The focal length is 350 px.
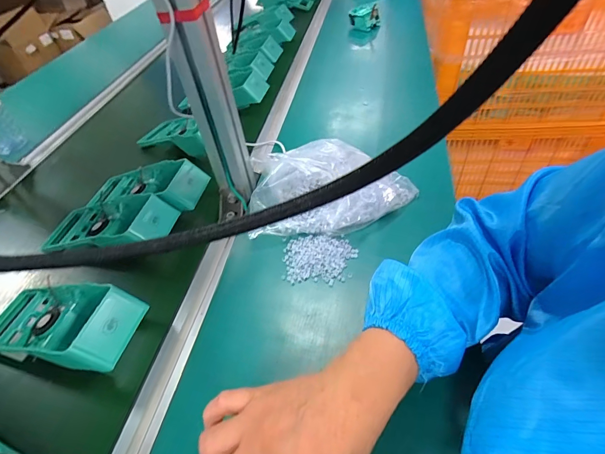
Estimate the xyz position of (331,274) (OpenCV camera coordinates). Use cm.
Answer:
(3.6, 5.9, 42.7)

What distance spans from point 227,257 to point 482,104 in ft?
3.626

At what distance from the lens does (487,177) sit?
137.1 centimetres

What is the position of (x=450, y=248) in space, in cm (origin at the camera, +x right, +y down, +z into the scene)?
(13.8, 2.0, 32.1)

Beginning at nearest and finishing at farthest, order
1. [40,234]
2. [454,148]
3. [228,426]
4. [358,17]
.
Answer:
[228,426] → [40,234] → [358,17] → [454,148]

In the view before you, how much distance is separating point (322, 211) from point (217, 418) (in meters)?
0.292

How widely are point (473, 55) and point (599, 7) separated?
0.311 metres

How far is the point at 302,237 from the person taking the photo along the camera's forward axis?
46.7cm

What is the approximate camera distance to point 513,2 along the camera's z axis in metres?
0.935

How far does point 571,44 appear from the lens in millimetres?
976

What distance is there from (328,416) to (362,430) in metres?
0.025

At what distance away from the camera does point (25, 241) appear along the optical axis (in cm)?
61.2

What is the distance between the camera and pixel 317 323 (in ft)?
1.302

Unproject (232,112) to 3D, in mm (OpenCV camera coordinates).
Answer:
(-86, -142, 436)

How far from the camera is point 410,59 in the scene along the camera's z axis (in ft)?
3.288

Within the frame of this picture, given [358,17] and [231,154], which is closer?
[231,154]

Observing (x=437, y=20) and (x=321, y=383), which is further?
(x=437, y=20)

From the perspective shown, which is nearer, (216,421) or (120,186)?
(216,421)

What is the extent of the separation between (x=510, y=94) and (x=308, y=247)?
1062mm

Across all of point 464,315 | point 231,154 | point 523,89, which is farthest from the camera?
point 523,89

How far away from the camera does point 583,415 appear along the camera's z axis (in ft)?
0.587

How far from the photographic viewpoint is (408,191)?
1.668ft

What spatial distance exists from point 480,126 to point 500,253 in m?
1.094
